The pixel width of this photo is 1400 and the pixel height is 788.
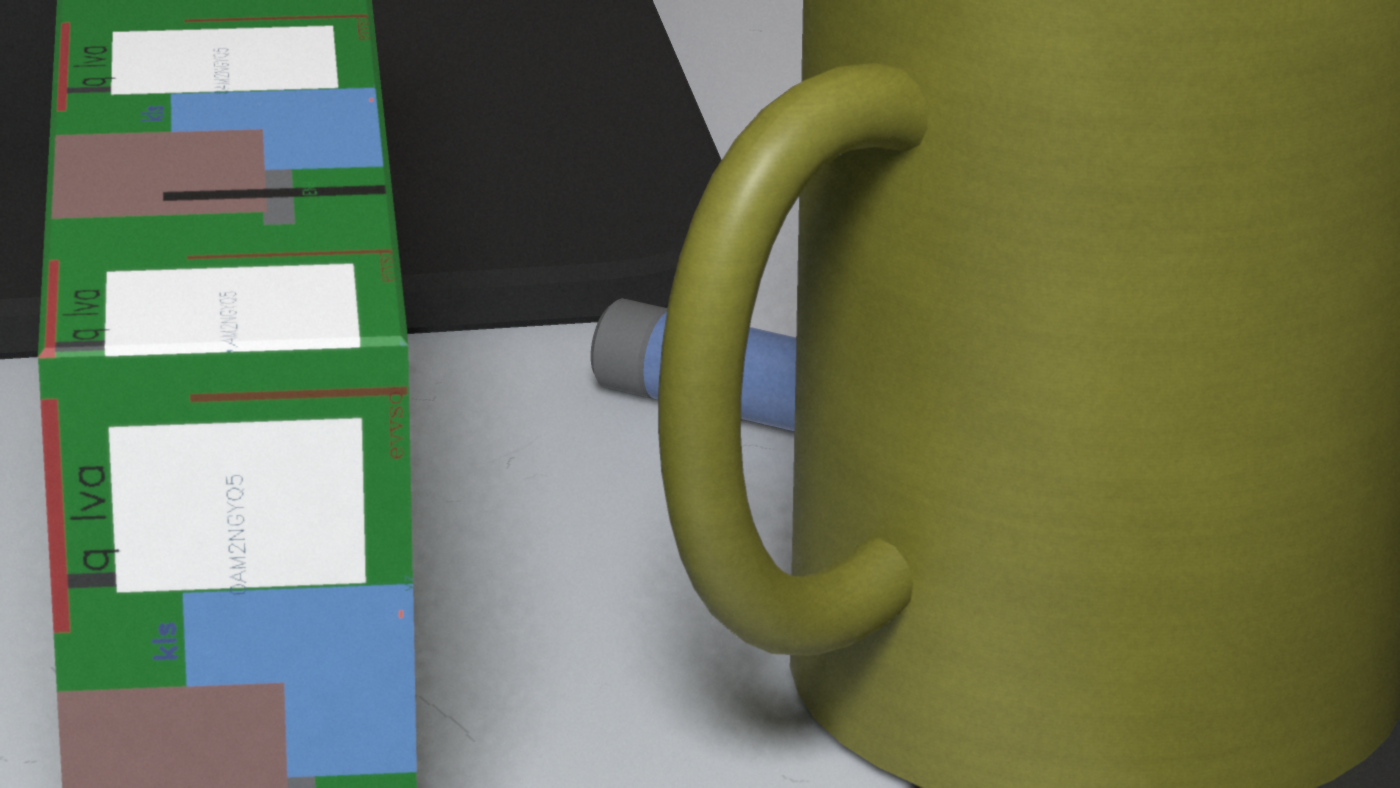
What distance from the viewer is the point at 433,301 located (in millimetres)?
735

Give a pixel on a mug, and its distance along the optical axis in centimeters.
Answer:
(1066,388), 58.3 centimeters

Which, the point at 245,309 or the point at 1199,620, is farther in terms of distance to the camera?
the point at 1199,620

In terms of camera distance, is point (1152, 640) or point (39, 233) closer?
point (1152, 640)

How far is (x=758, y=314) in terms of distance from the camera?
74.7cm

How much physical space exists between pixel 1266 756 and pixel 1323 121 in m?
0.086

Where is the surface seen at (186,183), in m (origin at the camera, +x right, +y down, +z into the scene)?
(-0.061, -0.025, 0.571)

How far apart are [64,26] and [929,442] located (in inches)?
4.85

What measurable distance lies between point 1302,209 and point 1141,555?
0.048m

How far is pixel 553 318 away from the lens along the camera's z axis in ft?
2.428

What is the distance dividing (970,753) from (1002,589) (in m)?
0.024

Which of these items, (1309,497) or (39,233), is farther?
(39,233)

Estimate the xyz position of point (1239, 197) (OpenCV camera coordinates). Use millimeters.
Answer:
(64, -23, 572)

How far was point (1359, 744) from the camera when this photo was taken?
2.036 feet

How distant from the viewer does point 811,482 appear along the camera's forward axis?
2.032 feet

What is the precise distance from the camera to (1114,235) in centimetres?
57.3

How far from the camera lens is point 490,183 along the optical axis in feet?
2.515

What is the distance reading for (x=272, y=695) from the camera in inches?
21.71
